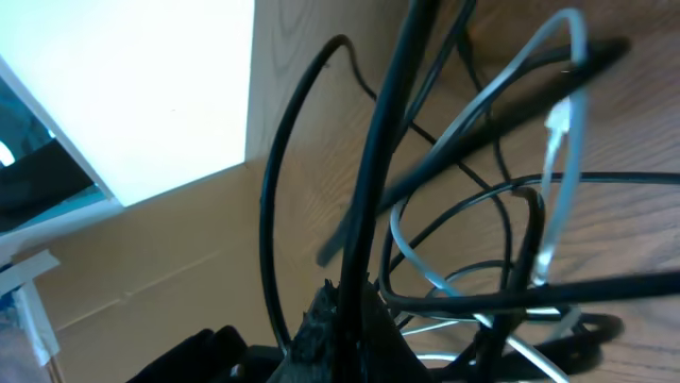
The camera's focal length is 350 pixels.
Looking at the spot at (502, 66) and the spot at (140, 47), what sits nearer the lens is the spot at (502, 66).
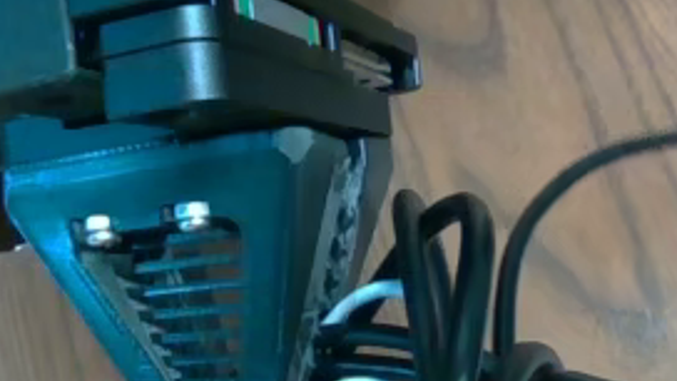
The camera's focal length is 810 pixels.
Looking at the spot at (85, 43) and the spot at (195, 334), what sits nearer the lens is the spot at (85, 43).
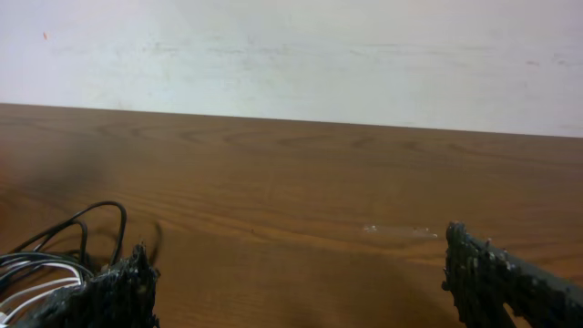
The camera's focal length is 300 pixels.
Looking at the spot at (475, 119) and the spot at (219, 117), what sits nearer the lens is the spot at (475, 119).
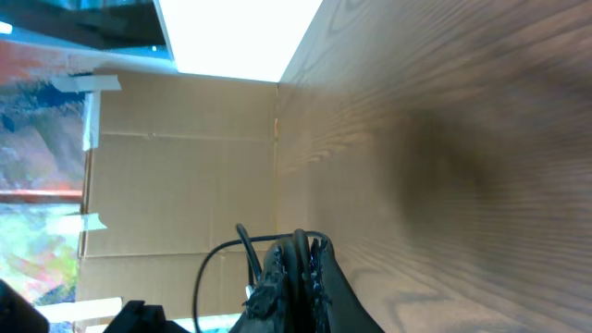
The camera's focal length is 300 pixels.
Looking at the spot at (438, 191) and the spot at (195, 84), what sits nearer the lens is the spot at (438, 191).
